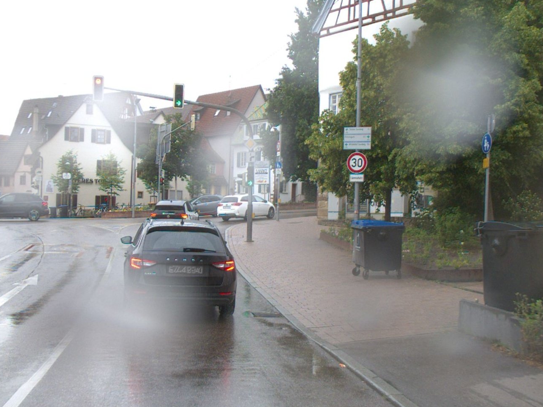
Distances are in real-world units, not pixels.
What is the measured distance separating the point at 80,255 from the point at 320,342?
13574 millimetres

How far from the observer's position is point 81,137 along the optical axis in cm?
6501

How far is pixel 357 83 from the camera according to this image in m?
25.8

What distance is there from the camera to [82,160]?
213 feet

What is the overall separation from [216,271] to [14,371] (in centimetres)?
365

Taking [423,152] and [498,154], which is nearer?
[498,154]

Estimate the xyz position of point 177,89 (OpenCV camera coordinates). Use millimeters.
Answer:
(-3858, -4423, 27799)

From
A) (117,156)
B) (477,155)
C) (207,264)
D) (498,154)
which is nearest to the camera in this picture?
(207,264)

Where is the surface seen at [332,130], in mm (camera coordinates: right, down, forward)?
(2331, -2651, 26292)

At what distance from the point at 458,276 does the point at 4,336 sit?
10.1m

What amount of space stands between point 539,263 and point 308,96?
5064 cm

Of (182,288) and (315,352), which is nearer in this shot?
(315,352)

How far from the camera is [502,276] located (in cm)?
895

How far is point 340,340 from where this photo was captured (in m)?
8.86

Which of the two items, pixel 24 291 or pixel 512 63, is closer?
pixel 24 291

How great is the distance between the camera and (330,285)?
49.4 feet

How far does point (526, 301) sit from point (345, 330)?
2.99m

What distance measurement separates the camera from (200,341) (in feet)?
31.1

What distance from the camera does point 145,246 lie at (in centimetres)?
967

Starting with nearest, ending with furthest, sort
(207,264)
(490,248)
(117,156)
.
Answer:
(490,248) < (207,264) < (117,156)

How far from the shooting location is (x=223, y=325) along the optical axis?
32.2 feet

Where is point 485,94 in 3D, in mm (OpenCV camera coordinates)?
(5152, -2507, 16801)

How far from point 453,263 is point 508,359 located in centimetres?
879
